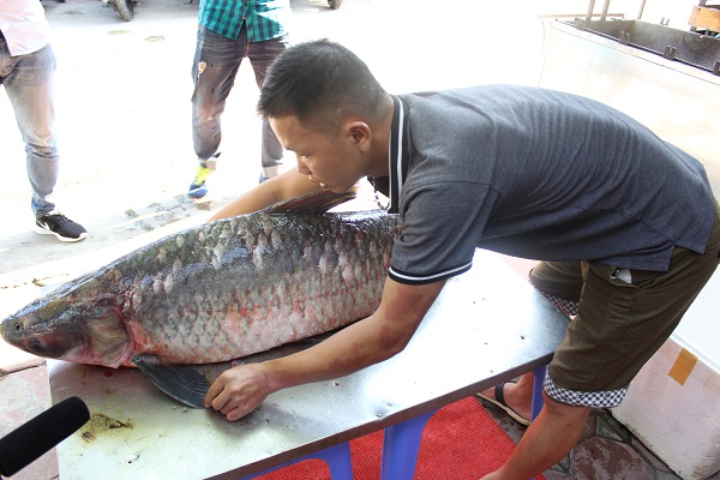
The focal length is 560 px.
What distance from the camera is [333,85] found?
4.00 feet

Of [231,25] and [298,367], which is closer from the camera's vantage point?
[298,367]

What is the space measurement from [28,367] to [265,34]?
7.04 feet

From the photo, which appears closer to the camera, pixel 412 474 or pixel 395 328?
pixel 395 328

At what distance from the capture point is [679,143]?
2764 mm

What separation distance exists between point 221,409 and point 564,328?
106 cm

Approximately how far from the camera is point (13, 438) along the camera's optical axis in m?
0.68

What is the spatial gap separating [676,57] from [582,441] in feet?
6.64

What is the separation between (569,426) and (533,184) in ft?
2.76

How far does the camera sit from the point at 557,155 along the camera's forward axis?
132 centimetres

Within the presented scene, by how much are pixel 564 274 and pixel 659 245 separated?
55 cm

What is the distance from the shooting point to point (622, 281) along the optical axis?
1485mm

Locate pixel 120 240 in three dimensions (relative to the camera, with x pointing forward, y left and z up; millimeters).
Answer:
(3391, 1445, -4)

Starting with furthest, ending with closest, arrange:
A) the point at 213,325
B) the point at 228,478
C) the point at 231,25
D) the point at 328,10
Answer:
1. the point at 328,10
2. the point at 231,25
3. the point at 213,325
4. the point at 228,478

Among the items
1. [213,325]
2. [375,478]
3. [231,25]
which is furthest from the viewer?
[231,25]

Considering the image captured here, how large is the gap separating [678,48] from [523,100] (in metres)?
2.38

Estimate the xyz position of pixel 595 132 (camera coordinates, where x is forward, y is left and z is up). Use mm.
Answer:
(1368, -574, 262)

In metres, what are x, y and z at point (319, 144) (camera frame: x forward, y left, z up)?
(1.27, 0.09, 0.22)

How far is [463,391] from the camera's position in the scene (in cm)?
152

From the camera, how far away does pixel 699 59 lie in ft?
10.0

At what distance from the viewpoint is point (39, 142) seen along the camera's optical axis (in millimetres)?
3090

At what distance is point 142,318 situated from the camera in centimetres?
147

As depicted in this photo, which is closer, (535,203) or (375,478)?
(535,203)
